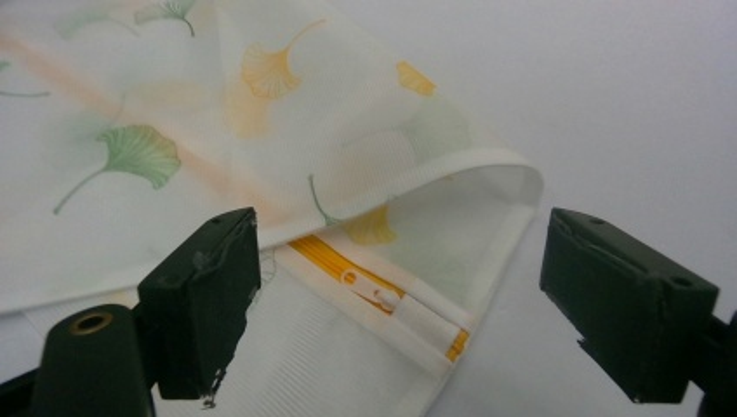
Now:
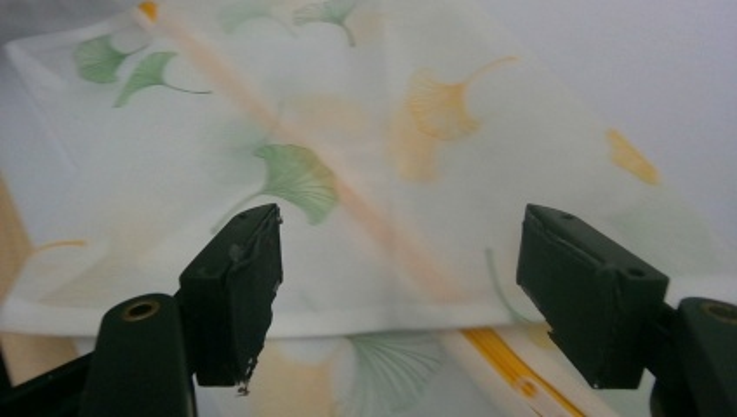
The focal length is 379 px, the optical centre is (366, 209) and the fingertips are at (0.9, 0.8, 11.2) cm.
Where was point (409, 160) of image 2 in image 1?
[243, 120]
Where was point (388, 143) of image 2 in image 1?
[225, 109]
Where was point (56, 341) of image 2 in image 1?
out of view
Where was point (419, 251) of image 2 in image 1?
[252, 189]
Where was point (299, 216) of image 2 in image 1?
[144, 184]
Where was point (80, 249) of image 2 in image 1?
out of view
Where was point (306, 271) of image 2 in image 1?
[149, 228]
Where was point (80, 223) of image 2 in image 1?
out of view
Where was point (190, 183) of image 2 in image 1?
[30, 175]
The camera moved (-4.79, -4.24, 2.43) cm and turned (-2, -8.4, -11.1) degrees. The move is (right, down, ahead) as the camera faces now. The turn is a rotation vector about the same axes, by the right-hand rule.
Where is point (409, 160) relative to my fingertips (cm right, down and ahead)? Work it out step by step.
Same point in image 1: (243, 120)
Lens distortion: small
Corrected for the turn = (243, 120) rotated by (2, 8.4, 11.1) degrees = (321, 93)
Parallax in x = 321 - 409 = -88 px
Pixels from centre = 321 - 366 = -45 px
Depth = (focal length · move right - pixels from centre · move ahead) / parallax = (379 · (-4.79) - (-45) · 2.43) / (-88) = (-1815.41 - (-109.35)) / (-88) = -1706.06 / (-88) = 19.4 cm
Right of the camera = (x - centre x) · depth / focal length = (409 - 366) · 19.4 / 379 = 2.2 cm
Down from the camera = (y - centre y) · depth / focal length = (160 - 209) · 19.4 / 379 = -2.5 cm
From the fingertips = (right, down, depth) - fingertips = (2.2, -2.5, 19.4) - (0.9, 0.8, 11.2) = (1.3, -3.3, 8.2) cm
Would closing now pinch that exact spot? no
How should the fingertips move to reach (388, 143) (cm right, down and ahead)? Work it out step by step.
Same point in image 1: (225, 109)
Lens distortion: small
Corrected for the turn = (225, 109) rotated by (2, 8.4, 11.1) degrees = (306, 79)
Parallax in x = 306 - 388 = -82 px
Pixels from centre = 306 - 366 = -60 px
Depth = (focal length · move right - pixels from centre · move ahead) / parallax = (379 · (-4.79) - (-60) · 2.43) / (-82) = (-1815.41 - (-145.8)) / (-82) = -1669.61 / (-82) = 20.4 cm
Right of the camera = (x - centre x) · depth / focal length = (388 - 366) · 20.4 / 379 = 1.2 cm
Down from the camera = (y - centre y) · depth / focal length = (143 - 209) · 20.4 / 379 = -3.6 cm
From the fingertips = (right, down, depth) - fingertips = (1.2, -3.6, 20.4) - (0.9, 0.8, 11.2) = (0.3, -4.4, 9.2) cm
Would closing now pinch that exact spot? no
